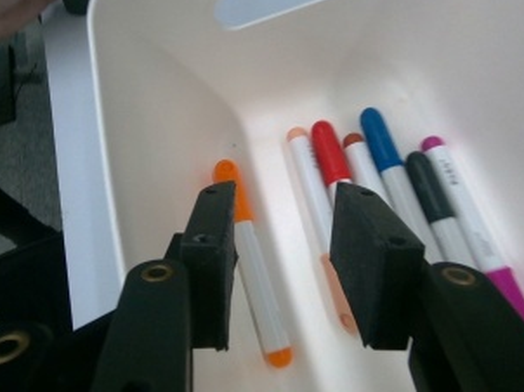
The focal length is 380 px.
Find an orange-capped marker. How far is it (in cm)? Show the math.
Position in the image: (252, 266)
Opposite edges: (222, 160), (281, 367)
Size in the image = √((281 − 222)² + (367 − 160)²) = 215 px
Actual size ≈ 13.3 cm
Distance = focal length × actual size ÷ size in the image = 380 × 13.3 ÷ 215 = 23.5 cm
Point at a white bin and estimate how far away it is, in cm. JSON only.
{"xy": [476, 56], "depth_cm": 20.4}
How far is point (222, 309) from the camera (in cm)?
7.8
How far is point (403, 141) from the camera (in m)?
0.254
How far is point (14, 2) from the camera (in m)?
0.288
